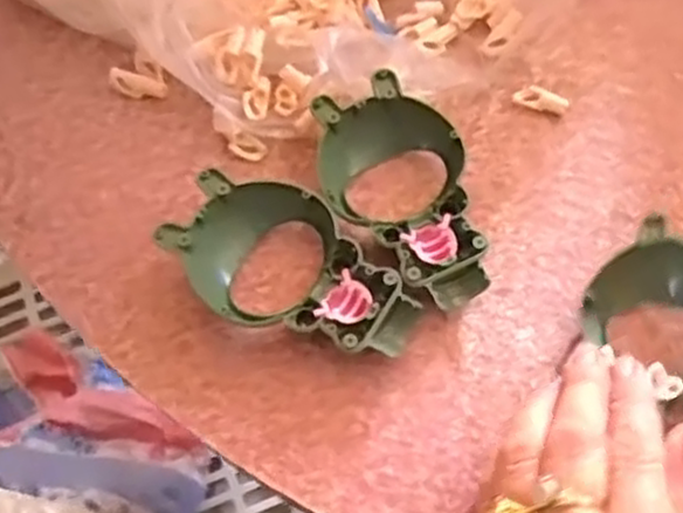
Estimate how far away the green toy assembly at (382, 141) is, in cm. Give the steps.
Opposite edges: (311, 107), (489, 281)
Real size ≈ 10.3 cm
Size in pixels = √((489 - 311)² + (281 - 107)²) = 249 px
Focal length ≈ 820 px
Depth = focal length · real size / size in pixels = 820 · 10.3 / 249 = 33.9 cm
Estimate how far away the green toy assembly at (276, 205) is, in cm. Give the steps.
Opposite edges: (154, 237), (419, 303)
Real size ≈ 10.9 cm
Size in pixels = √((419 - 154)² + (303 - 237)²) = 273 px
Depth = focal length · real size / size in pixels = 820 · 10.9 / 273 = 32.7 cm
